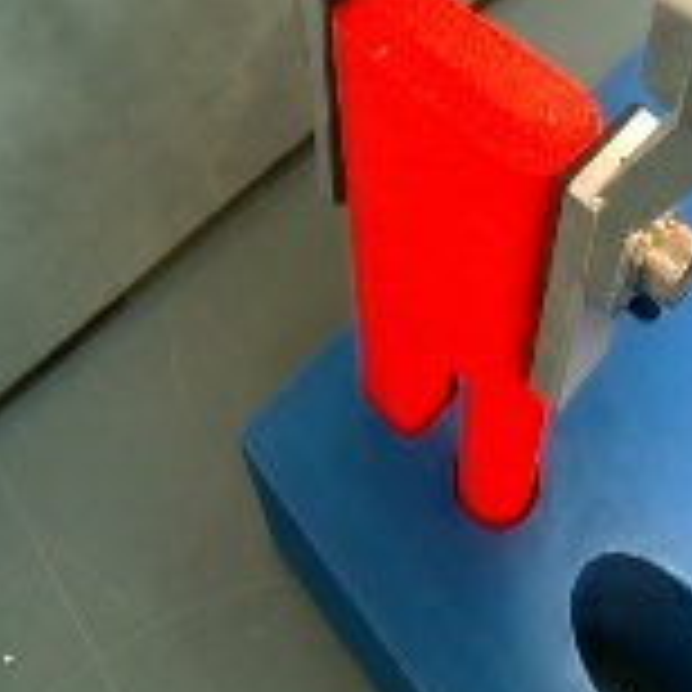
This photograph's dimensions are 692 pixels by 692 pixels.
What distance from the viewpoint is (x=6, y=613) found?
0.241 meters

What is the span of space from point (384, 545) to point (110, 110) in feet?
0.611

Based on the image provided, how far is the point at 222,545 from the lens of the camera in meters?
0.242

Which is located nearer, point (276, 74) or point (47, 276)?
point (47, 276)

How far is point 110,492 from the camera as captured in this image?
258 mm

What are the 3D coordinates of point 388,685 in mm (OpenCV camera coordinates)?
(12, 70, 189)

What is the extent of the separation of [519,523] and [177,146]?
0.644ft

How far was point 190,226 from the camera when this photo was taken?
308 millimetres

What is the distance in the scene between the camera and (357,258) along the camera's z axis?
0.166m

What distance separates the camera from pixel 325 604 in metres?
0.212

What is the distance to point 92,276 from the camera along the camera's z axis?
292mm

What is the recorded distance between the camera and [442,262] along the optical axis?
139 millimetres

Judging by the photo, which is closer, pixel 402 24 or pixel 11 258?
pixel 402 24

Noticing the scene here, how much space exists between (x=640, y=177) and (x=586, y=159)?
1.1 cm

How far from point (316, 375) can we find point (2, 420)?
0.144 m

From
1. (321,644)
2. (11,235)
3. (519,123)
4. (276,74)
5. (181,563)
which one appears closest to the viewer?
(519,123)

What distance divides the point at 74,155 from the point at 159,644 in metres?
0.147

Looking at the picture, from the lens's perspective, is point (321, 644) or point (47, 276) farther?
point (47, 276)

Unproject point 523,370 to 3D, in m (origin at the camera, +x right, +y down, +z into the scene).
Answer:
(0.036, 0.004, 0.140)

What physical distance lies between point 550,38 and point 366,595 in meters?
0.261

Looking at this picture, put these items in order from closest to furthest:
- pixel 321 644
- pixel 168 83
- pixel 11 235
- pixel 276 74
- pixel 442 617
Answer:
1. pixel 442 617
2. pixel 321 644
3. pixel 11 235
4. pixel 168 83
5. pixel 276 74

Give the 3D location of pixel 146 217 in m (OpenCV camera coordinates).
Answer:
(-0.081, -0.039, 0.300)

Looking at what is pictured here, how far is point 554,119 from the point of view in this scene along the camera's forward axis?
0.116 meters
